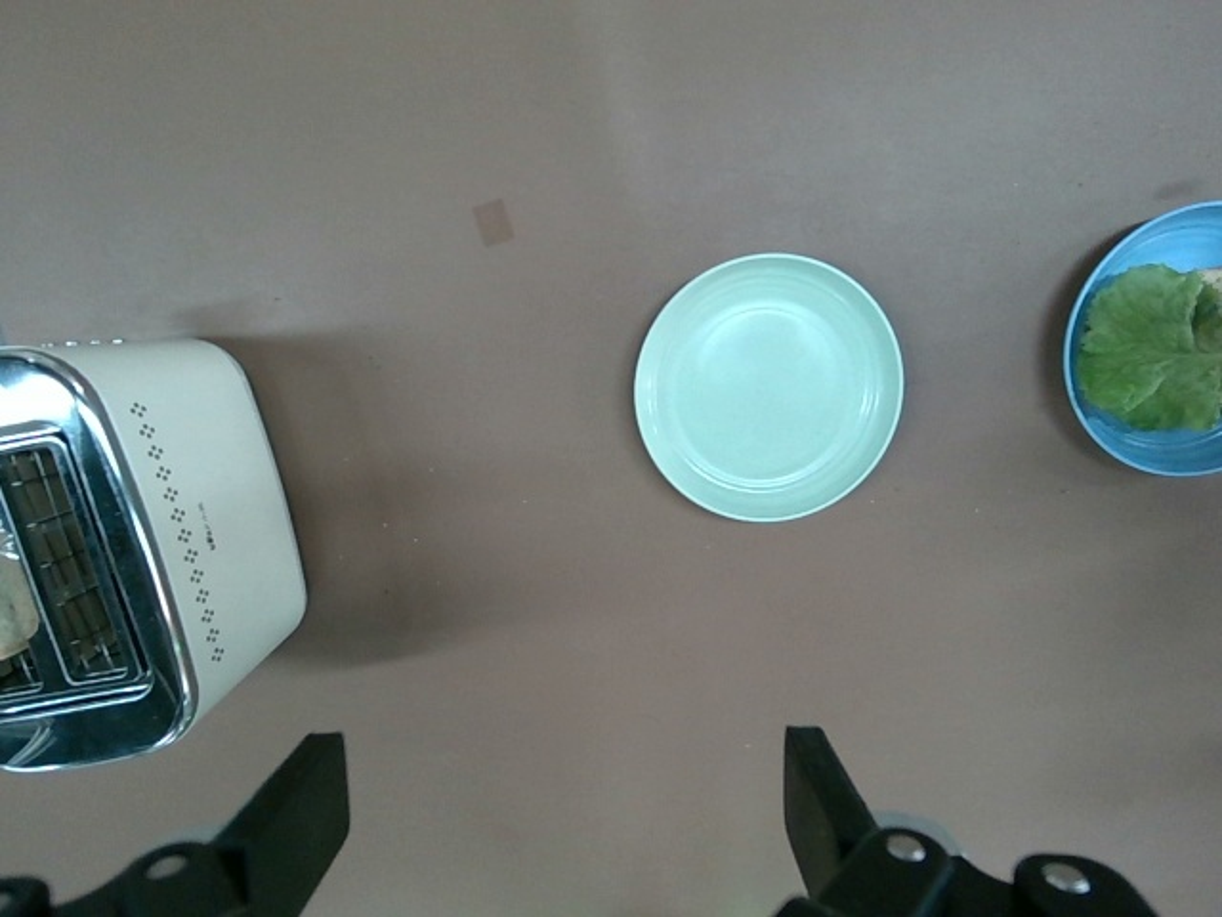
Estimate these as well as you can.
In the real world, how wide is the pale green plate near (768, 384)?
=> around 20.1 cm
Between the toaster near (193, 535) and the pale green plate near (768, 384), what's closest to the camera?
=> the toaster
